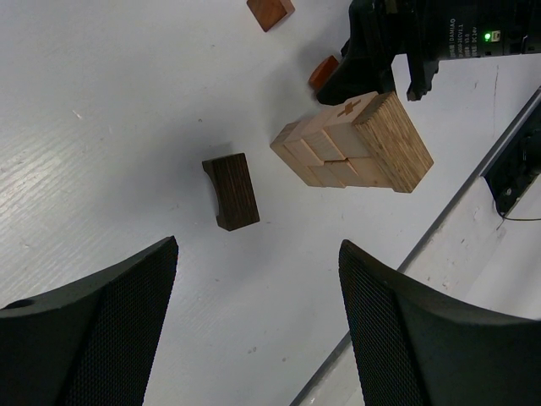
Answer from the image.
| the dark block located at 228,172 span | 60 mm |
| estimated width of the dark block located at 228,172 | 30 mm |
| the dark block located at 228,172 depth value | 268 mm |
